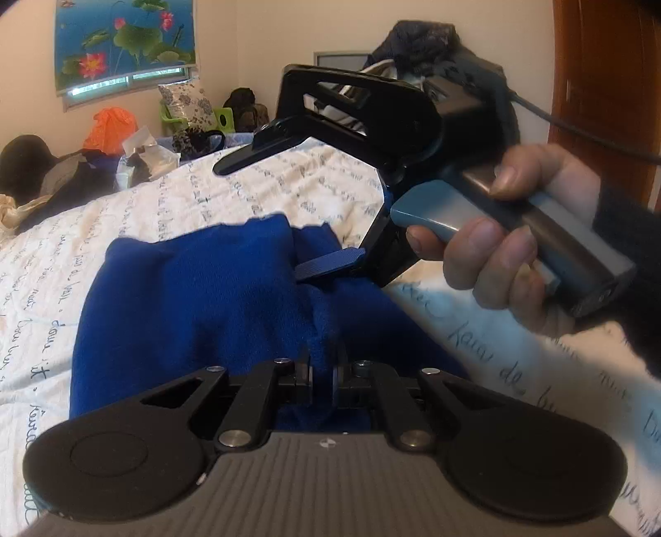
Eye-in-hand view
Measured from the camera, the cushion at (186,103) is 1.86 meters away.
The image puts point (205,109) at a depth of 2.00 meters.
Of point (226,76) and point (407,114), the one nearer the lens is point (407,114).
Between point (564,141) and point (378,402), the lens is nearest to point (378,402).
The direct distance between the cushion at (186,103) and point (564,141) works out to 2.64 meters.
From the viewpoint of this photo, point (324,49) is 1.84 meters away.
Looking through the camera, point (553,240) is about 0.12 meters away.
